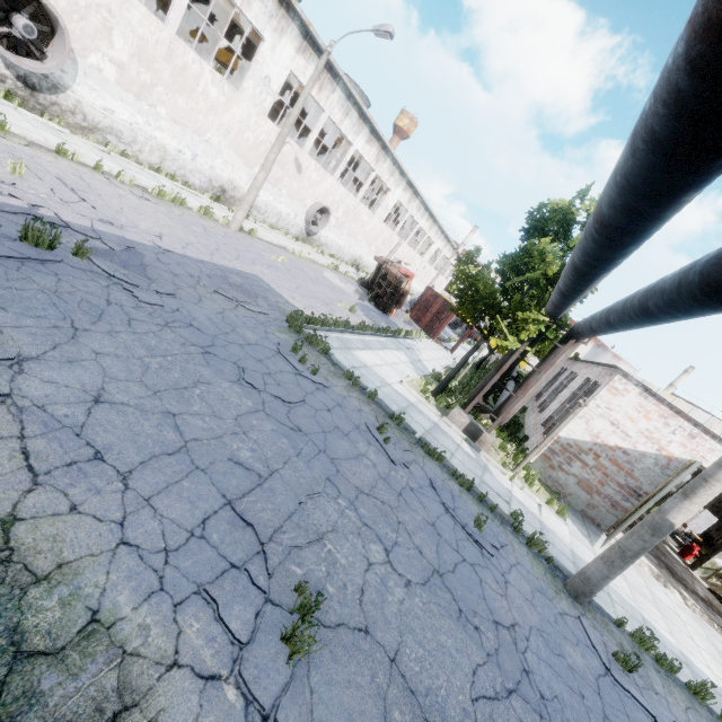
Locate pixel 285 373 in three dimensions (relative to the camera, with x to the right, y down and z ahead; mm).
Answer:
(-1732, 300, 8336)

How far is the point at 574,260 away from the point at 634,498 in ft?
40.7

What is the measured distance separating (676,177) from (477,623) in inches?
235

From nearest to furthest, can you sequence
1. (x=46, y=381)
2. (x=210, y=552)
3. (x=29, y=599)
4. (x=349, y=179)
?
(x=29, y=599)
(x=210, y=552)
(x=46, y=381)
(x=349, y=179)

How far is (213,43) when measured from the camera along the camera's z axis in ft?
75.5

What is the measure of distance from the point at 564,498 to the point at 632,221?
13903 mm

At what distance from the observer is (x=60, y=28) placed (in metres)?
12.0

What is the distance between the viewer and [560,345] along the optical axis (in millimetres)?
11586

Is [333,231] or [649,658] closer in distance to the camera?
[649,658]

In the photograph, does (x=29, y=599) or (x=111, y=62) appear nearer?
(x=29, y=599)

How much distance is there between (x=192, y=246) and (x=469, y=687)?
12700 millimetres

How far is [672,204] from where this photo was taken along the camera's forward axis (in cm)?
247

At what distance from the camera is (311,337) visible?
10.8 m

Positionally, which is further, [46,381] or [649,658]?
[649,658]

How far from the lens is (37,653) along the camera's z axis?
98.7 inches

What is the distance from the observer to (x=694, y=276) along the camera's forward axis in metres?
3.26

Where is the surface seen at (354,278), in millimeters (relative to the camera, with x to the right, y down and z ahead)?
(-540, -7217, 31422)

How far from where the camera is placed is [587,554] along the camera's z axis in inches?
414

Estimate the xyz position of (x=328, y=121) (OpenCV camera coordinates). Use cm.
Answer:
(-240, -1787, 2691)

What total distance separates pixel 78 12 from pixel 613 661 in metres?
23.4

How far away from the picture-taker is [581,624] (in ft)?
23.1

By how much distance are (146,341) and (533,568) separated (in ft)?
29.6

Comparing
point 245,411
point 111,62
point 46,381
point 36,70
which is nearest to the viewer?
point 46,381
